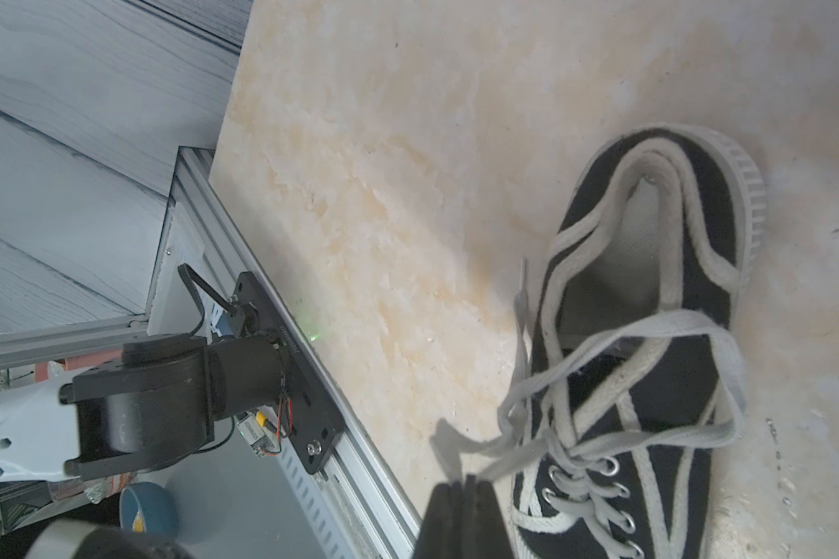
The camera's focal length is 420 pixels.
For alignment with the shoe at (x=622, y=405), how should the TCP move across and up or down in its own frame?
Right: 2.2 in / down: 1.0 in
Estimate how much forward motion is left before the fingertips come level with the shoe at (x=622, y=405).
2.0 in
